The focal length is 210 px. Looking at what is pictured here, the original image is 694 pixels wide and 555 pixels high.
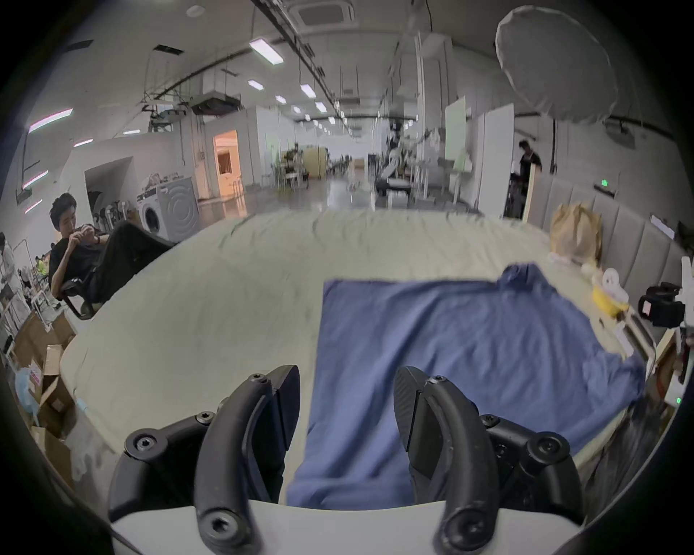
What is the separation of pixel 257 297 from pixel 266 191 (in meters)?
6.16

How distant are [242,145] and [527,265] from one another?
760.0 centimetres

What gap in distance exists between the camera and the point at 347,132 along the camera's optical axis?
5903 millimetres

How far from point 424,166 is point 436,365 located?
4.48 metres

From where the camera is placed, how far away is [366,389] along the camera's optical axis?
0.777ft

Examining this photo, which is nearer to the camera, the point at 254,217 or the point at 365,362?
the point at 365,362

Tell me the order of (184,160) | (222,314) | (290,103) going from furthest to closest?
1. (290,103)
2. (184,160)
3. (222,314)

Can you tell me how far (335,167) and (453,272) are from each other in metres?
6.98

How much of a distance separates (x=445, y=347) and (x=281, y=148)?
7.77m

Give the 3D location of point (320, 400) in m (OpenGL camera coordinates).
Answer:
(-0.033, -0.152, -0.226)

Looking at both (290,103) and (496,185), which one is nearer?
(496,185)

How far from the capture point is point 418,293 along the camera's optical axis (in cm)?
40.4

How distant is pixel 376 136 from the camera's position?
5.86 metres

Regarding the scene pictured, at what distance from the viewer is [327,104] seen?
541.9 cm

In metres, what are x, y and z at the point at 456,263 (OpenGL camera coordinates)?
(0.308, 0.043, -0.527)

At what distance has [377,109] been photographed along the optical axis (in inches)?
214.01

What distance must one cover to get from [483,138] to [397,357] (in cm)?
391.2

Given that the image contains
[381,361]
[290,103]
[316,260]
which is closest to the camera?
[381,361]

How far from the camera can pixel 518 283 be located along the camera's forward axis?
0.41 m

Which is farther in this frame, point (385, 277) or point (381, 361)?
point (385, 277)

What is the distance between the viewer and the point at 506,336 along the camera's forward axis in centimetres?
29.5

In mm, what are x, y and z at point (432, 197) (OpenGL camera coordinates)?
(1825, 1736, -3957)

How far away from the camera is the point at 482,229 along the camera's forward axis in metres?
0.79
